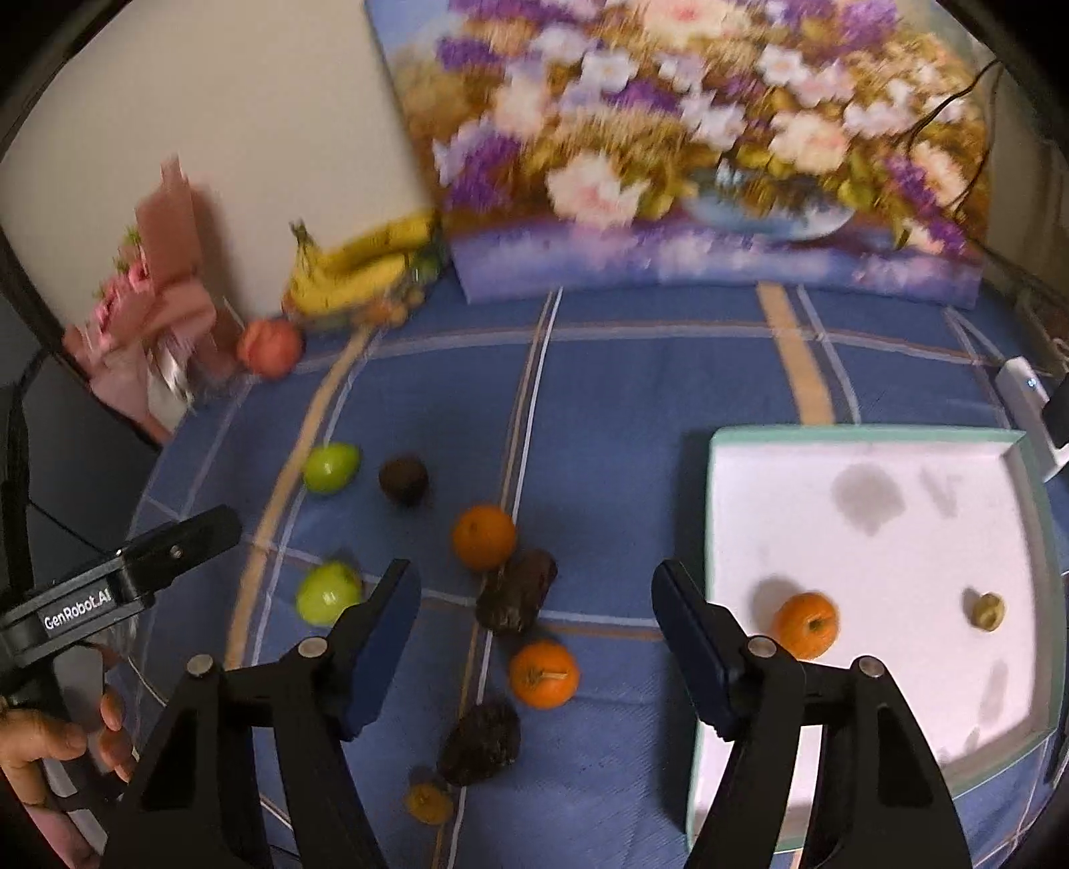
<question>how wide would u say the orange seen at (484, 532) is
Answer in cm. Digits only.</question>
<answer>3.8</answer>
<question>Which has the larger distance to the camera, the flower painting seen at (592, 143) or the orange seen at (484, 532)?</question>
<answer>flower painting</answer>
<question>Tell me the distance from the viewpoint to the dark brown fruit seen at (402, 478). Answer in cm. Digits only.</question>
<answer>27.1</answer>
